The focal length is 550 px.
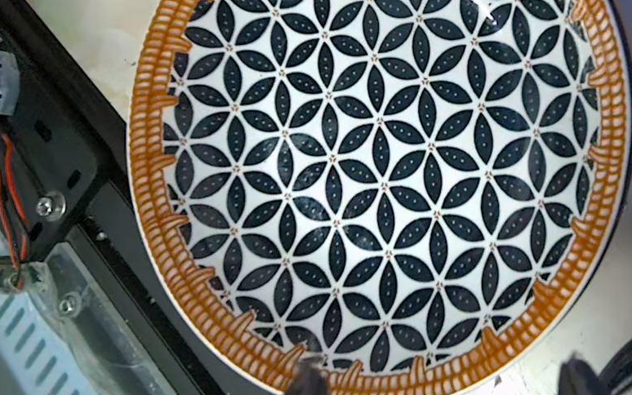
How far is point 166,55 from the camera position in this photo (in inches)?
10.21

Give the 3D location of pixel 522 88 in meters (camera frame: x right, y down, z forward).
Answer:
(0.083, -0.041, 0.209)

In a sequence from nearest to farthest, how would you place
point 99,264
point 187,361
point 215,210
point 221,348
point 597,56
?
point 597,56 → point 221,348 → point 215,210 → point 187,361 → point 99,264

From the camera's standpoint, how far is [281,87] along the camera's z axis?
258 millimetres

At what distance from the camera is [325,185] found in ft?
0.828

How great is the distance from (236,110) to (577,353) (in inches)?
7.09

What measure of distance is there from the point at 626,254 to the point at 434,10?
127 millimetres

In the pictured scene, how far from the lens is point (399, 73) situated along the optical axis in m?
0.236

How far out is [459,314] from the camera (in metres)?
0.216

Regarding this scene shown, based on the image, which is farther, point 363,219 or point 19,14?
point 19,14

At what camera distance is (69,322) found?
0.343 m

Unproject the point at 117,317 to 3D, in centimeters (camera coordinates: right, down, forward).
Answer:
(-9.8, 5.4, 33.5)

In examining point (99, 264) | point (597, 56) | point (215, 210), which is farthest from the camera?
point (99, 264)

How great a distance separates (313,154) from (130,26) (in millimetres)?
152

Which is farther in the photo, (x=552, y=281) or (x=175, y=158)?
(x=175, y=158)

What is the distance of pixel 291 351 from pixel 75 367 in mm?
158

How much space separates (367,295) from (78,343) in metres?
0.175

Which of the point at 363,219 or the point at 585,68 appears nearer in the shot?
the point at 585,68

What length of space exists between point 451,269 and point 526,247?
3.3 centimetres

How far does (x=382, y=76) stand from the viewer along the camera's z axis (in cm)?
24.0

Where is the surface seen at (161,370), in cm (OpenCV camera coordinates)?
(-7.3, 7.7, 32.4)

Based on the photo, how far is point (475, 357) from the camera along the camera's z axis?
20.1 cm

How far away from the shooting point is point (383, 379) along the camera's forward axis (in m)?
0.218
